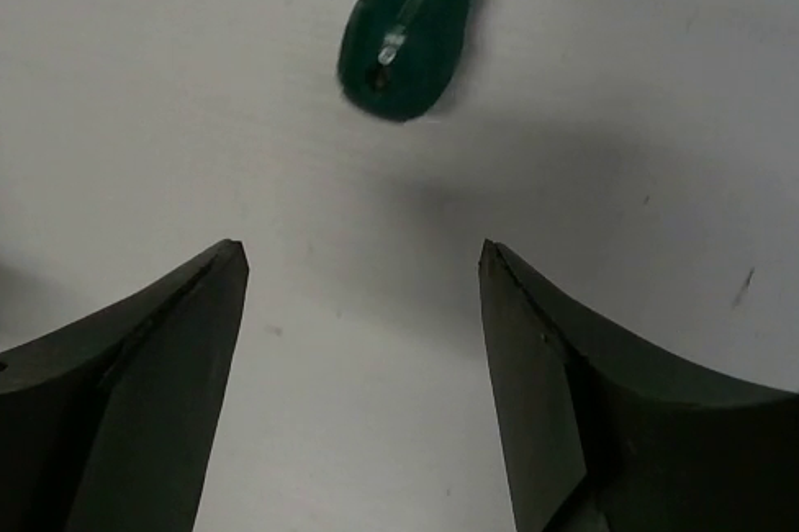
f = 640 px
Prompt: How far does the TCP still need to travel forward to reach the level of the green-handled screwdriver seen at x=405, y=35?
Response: The green-handled screwdriver seen at x=405, y=35 lies ahead of the gripper tips, along the gripper axis, by 2.3 inches.

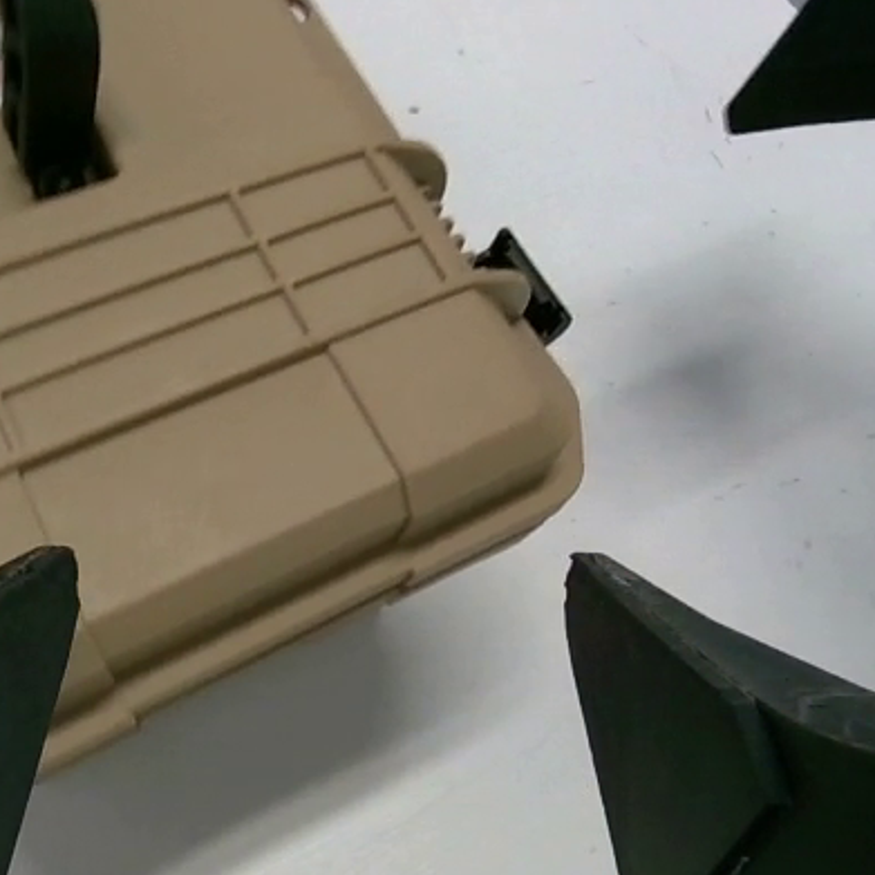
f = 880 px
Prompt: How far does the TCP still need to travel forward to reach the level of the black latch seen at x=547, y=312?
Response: The black latch seen at x=547, y=312 lies ahead of the gripper tips, along the gripper axis, by 7.6 inches.

